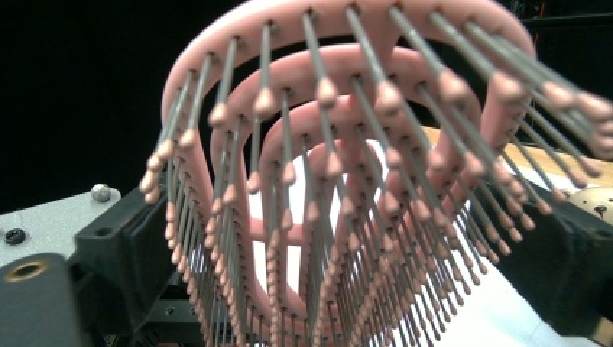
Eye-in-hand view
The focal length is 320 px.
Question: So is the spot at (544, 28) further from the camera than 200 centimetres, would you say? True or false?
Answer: false

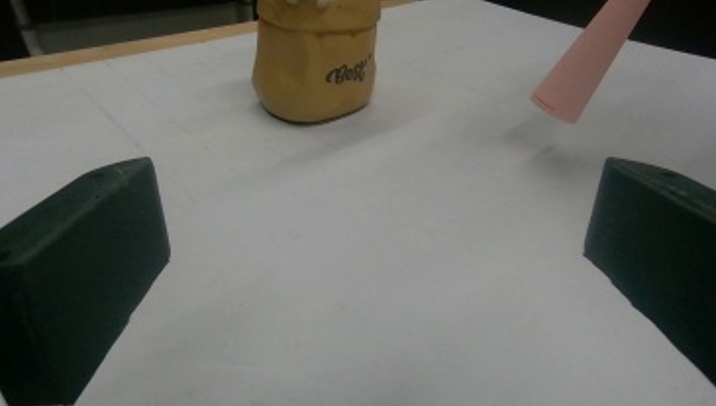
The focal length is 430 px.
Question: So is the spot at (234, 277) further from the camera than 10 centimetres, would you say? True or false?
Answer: true

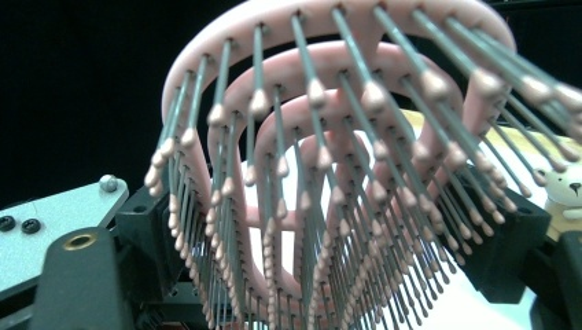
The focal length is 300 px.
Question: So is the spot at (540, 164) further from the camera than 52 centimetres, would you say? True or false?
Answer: false

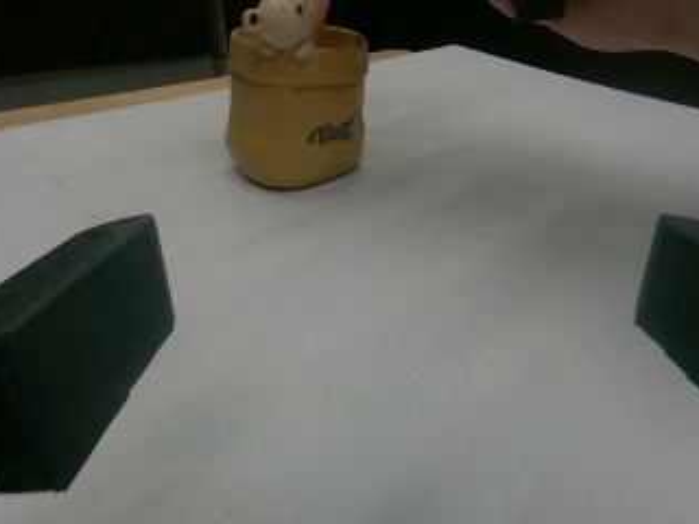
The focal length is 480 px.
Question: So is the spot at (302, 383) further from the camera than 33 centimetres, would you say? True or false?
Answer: false

